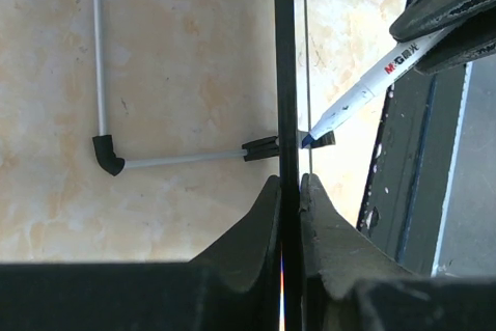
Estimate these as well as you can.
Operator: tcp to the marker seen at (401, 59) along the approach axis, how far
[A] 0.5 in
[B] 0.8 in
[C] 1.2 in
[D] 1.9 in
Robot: [D] 1.9 in
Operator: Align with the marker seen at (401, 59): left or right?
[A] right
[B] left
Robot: [A] right
